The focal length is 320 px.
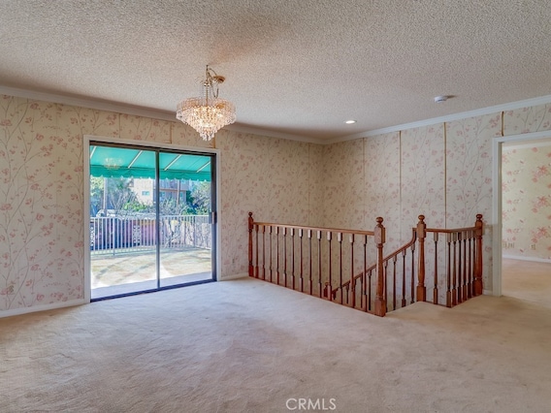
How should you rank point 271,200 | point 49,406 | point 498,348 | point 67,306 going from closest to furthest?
1. point 49,406
2. point 498,348
3. point 67,306
4. point 271,200

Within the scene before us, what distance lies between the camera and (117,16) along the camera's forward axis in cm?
207

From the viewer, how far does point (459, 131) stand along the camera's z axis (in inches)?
180

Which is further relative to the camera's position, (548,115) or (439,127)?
(439,127)

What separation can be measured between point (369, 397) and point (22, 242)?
3.68 m

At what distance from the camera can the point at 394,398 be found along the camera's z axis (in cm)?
199

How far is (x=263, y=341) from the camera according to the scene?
279 centimetres

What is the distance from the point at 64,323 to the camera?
125 inches

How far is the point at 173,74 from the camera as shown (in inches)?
118

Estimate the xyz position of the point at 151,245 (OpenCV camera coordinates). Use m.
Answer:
(-1.75, 0.55, 4.49)

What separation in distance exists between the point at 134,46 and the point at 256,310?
2798mm

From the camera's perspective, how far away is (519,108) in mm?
4040

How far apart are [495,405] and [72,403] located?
251 cm

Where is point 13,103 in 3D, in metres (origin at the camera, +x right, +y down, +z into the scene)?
(-2.80, -1.10, 3.34)

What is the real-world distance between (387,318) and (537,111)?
304 cm

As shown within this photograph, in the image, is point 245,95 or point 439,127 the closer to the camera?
point 245,95

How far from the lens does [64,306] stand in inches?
144

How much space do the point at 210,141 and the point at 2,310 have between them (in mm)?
3220

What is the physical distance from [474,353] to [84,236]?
411cm

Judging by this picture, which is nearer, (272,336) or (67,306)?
(272,336)

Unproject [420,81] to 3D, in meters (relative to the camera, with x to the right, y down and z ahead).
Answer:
(1.45, -1.25, 3.30)

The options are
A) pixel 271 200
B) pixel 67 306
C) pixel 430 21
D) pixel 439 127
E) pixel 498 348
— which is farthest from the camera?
pixel 271 200

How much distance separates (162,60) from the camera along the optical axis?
272cm
